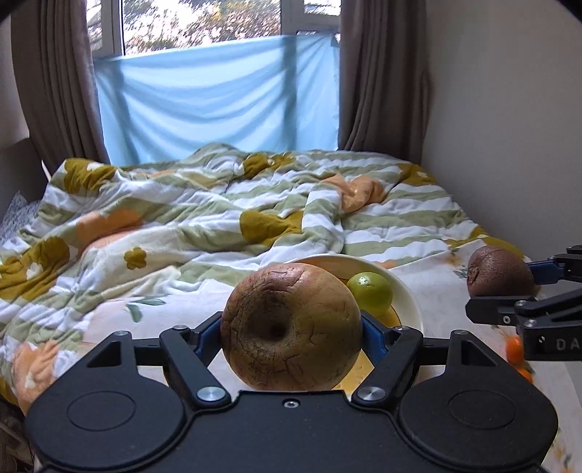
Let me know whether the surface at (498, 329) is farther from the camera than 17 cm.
yes

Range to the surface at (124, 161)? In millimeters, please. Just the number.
1254

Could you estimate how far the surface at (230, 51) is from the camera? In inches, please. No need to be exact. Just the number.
40

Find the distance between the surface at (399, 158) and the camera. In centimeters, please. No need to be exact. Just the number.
133

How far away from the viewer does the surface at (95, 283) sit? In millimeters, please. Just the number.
549

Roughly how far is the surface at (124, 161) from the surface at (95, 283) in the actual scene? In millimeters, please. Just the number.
1024

